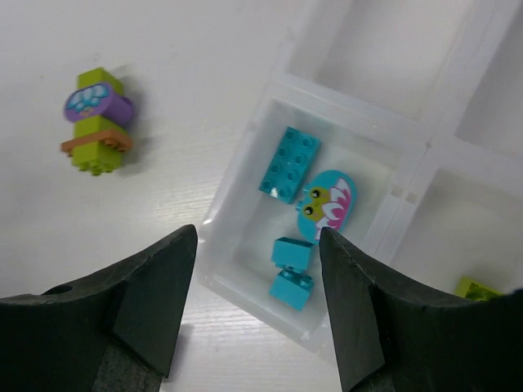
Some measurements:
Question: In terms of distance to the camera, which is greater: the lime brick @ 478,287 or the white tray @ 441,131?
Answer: lime brick

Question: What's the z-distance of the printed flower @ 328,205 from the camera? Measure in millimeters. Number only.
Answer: 261

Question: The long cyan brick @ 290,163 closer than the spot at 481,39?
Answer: No.

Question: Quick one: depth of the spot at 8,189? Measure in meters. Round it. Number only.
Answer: 0.40

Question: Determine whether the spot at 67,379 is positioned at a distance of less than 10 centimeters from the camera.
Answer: Yes.

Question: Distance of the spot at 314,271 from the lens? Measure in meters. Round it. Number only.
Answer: 0.28

